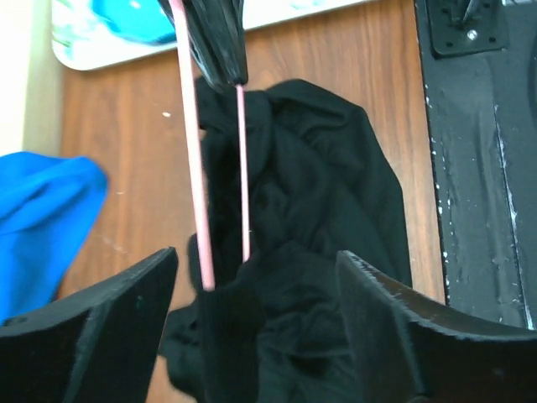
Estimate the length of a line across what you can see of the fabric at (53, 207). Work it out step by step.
Physical span: about 14.9 cm
Opposite edges: (53, 158), (53, 295)
Span in the image = 295 - 158 = 137 px
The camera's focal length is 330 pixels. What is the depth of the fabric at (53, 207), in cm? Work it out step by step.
Distance = focal length * physical span / span in the image = 330 * 14.9 / 137 = 35.9 cm
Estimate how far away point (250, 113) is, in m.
0.319
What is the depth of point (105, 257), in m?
0.355
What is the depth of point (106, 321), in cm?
8.5
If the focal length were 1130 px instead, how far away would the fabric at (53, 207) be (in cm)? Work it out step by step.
Distance = focal length * physical span / span in the image = 1130 * 14.9 / 137 = 122.9 cm
